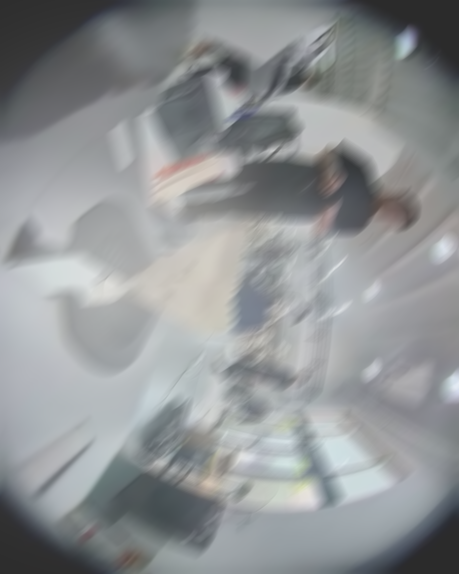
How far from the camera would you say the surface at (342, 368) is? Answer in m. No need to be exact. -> 4.4 m
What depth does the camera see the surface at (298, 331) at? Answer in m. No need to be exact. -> 5.3 m
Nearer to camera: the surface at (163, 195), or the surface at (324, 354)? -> the surface at (163, 195)
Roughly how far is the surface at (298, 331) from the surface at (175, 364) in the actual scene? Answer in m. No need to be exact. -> 5.4 m
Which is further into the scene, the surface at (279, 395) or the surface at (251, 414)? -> the surface at (279, 395)
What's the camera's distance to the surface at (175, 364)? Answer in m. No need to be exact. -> 1.2 m
